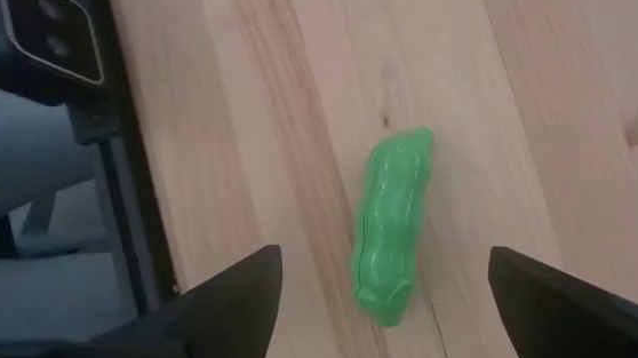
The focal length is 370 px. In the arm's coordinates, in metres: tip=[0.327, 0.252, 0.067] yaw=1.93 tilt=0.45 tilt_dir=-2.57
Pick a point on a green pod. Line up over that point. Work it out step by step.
Green pod: pixel (389, 213)
Where the gripper would land: (395, 251)
Offset right in the picture ≈ -0.003 m
Offset up in the picture ≈ 0.016 m
Picture right, in the arm's axes = (cos(yaw), sin(yaw)) = (cos(1.93), sin(1.93)) = (-0.352, 0.936)
Picture up, in the arm's axes = (-sin(yaw), cos(yaw)) = (-0.936, -0.352)
Move = offset right * picture right + offset up * picture up = -0.003 * (-0.352, 0.936) + 0.016 * (-0.936, -0.352) = (-0.014, -0.008) m
Target = tip + move = (0.327, 0.252) + (-0.014, -0.008) = (0.313, 0.244) m
Length of the move = sqrt((-0.014)^2 + (-0.008)^2) = 0.016 m
Lined up to begin with (within 0.02 m)? 0.016 < 0.02, so yes
